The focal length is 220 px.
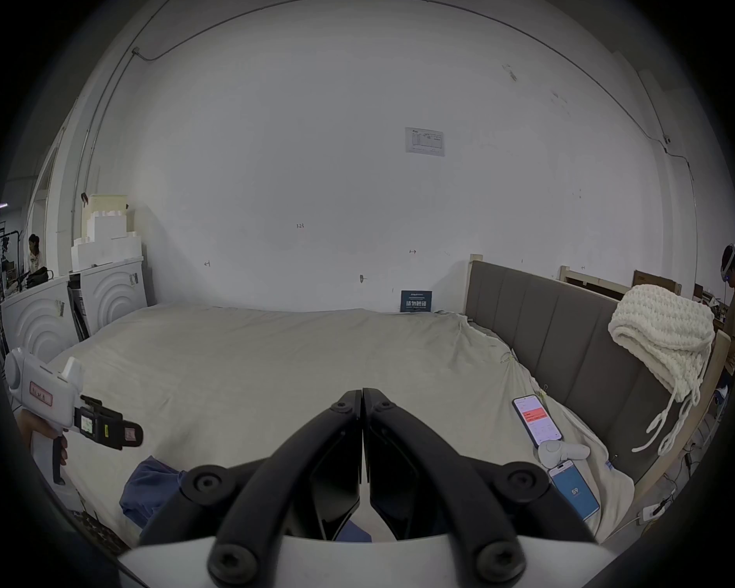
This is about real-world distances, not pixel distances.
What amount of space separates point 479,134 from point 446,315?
1103 millimetres

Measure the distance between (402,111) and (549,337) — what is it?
129.3cm

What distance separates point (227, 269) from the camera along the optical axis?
3.811 ft

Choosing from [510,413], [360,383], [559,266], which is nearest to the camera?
[510,413]

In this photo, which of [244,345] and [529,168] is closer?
[244,345]

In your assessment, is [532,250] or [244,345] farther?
[532,250]

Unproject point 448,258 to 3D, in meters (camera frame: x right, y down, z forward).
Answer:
(0.450, -0.198, 1.176)

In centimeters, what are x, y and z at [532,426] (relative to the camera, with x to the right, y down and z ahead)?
(38.0, 30.5, 35.5)

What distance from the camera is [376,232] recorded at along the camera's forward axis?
113.9cm

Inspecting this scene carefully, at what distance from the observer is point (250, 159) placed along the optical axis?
39.84 inches

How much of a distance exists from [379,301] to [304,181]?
2.558 feet

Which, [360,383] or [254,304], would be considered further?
[254,304]

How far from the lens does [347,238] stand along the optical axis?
1.144 metres

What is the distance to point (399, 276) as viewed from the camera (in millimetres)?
1196

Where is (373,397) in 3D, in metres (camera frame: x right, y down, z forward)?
(0.003, 0.047, 0.093)

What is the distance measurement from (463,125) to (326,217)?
3.246 ft

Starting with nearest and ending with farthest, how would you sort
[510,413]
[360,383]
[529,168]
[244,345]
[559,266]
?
[510,413]
[360,383]
[244,345]
[529,168]
[559,266]

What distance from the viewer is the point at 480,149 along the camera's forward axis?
101.6cm

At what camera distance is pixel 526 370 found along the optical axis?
0.529 metres

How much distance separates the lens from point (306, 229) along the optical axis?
112.6 centimetres

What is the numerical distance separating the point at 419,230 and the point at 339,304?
0.597 metres

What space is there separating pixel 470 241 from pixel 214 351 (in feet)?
4.376

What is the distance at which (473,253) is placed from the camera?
1.115m
